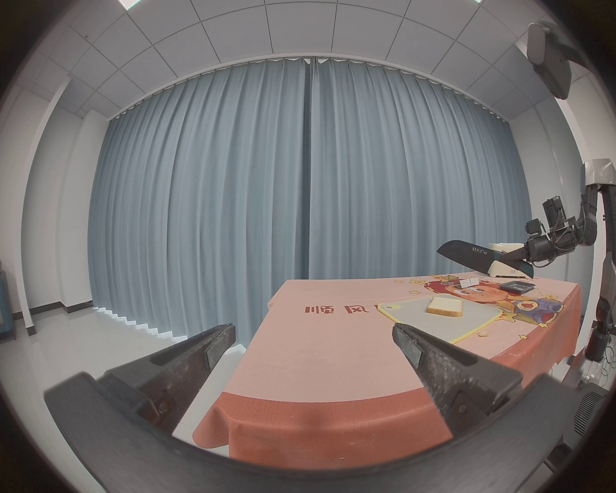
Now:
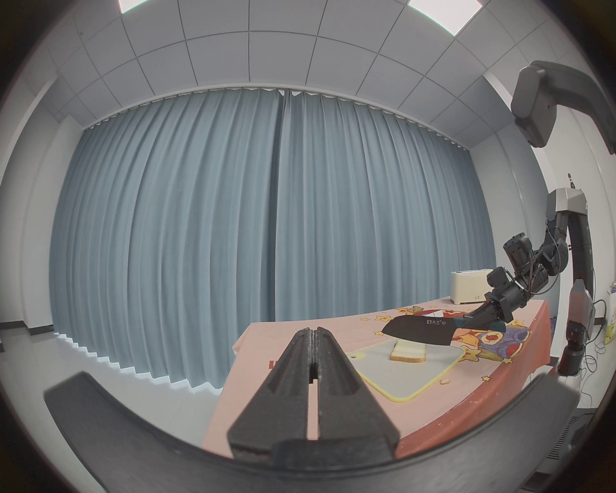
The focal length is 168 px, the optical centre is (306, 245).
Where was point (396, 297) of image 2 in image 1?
[430, 266]
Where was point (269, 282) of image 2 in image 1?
[303, 247]
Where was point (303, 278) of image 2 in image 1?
[337, 243]
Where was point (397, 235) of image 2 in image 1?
[434, 205]
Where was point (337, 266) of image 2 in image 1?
[371, 233]
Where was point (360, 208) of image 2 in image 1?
[396, 175]
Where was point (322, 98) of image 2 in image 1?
[351, 64]
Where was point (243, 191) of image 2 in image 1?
[276, 158]
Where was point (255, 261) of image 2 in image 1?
[289, 226]
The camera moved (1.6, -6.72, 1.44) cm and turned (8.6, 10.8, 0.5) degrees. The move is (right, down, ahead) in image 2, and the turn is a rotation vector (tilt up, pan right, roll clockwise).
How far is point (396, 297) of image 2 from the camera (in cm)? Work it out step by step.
In image 1: (430, 266)
Lens distortion: too large to triangulate
Depth ≈ 129.1 cm
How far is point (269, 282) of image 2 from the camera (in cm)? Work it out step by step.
In image 1: (303, 247)
Lens distortion: small
Without the rotation = (303, 247) rotated by (-8.6, -10.8, -0.5) degrees = (271, 273)
Parallax in y = 273 - 282 = -9 px, too small to triangulate
Depth ≈ 112.0 cm
